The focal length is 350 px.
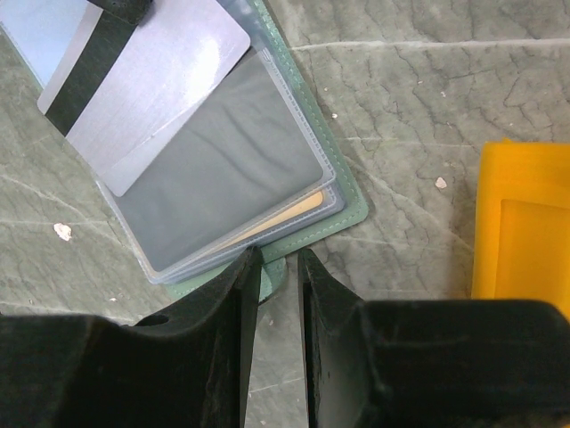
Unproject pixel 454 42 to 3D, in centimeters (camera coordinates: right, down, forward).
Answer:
(5.6, -5.8, 12.0)

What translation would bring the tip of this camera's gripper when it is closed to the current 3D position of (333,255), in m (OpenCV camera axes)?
(0.021, 0.002, 0.001)

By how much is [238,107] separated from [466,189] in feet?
0.296

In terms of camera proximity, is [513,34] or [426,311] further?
[513,34]

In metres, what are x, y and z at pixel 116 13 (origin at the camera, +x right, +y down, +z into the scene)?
(-0.061, -0.069, 0.121)

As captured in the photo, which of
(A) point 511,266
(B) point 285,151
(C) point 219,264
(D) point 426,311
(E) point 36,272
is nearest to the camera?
(D) point 426,311

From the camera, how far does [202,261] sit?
14.4 cm

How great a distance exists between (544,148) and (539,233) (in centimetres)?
2.2

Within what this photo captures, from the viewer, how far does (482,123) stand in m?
0.125

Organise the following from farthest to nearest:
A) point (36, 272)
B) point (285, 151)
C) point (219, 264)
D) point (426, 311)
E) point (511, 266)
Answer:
point (36, 272) → point (219, 264) → point (285, 151) → point (511, 266) → point (426, 311)

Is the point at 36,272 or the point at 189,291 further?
the point at 36,272

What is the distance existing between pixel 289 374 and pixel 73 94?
0.157 m

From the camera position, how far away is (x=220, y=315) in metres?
0.079

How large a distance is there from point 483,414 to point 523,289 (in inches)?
3.43

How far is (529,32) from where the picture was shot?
0.114 metres

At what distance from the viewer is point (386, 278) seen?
5.83 inches

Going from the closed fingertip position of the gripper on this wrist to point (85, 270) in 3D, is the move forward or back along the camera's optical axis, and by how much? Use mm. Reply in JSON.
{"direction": "forward", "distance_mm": 33}

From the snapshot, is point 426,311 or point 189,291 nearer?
point 426,311

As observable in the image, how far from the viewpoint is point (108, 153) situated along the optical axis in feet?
0.465

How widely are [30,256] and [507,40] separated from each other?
0.240m

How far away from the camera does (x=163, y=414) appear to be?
0.156ft

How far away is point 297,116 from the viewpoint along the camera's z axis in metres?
0.121

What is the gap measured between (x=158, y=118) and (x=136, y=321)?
0.111 m

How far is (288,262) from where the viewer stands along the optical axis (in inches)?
6.11

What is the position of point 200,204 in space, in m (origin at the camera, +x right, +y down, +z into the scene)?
(-0.036, -0.003, 0.138)

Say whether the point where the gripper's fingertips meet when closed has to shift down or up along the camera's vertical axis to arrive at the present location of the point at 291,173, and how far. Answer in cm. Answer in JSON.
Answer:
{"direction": "up", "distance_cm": 3.0}

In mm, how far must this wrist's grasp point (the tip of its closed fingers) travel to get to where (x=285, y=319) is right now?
37
